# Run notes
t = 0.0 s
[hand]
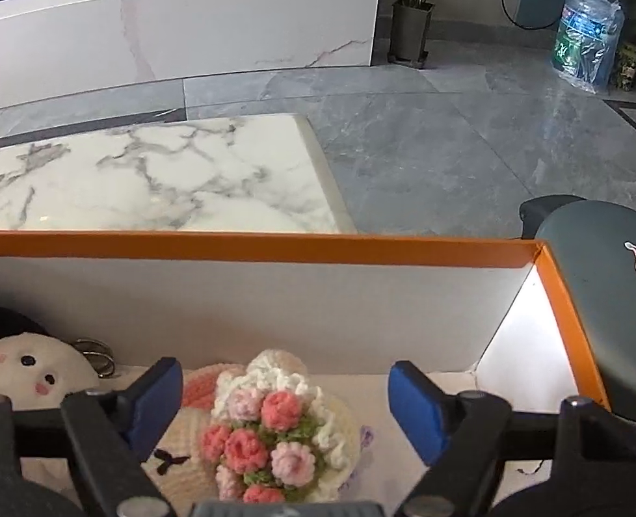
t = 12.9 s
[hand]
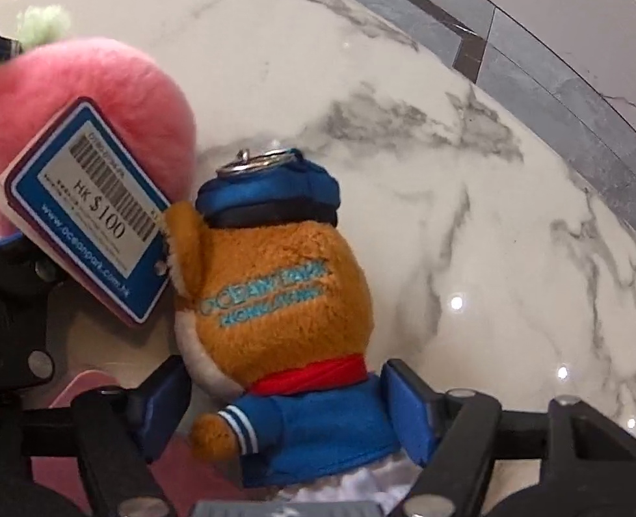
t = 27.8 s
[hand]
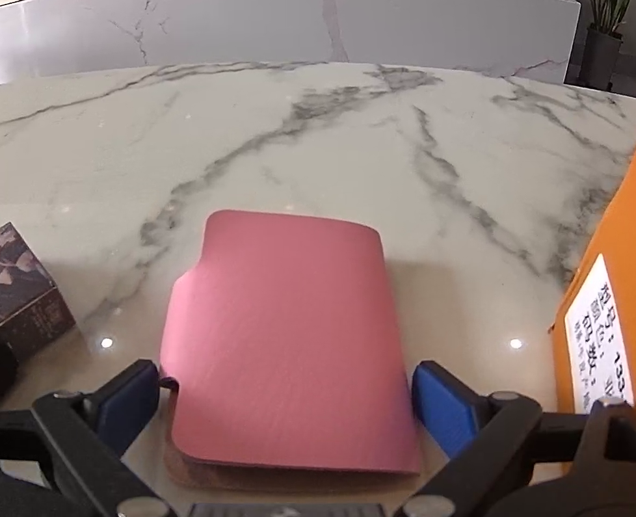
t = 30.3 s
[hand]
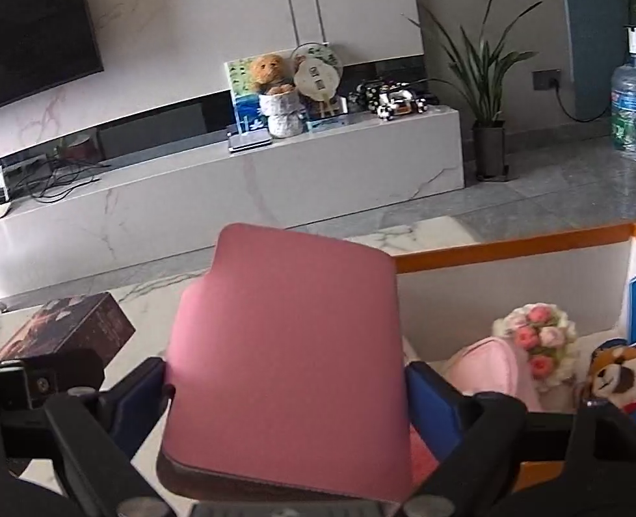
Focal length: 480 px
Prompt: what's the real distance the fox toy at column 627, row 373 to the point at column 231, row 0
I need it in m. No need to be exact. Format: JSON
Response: {"result_m": 1.7}

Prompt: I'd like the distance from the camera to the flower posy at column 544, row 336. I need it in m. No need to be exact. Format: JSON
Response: {"result_m": 0.3}

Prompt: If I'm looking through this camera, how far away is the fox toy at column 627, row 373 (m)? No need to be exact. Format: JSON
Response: {"result_m": 0.3}

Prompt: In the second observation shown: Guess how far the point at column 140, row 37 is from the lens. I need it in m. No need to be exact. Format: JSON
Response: {"result_m": 0.2}

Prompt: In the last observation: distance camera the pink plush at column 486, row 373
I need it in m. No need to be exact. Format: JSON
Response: {"result_m": 0.3}

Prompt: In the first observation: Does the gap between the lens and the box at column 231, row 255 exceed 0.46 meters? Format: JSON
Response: {"result": false}

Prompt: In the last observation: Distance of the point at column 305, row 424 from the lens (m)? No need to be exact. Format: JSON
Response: {"result_m": 0.1}

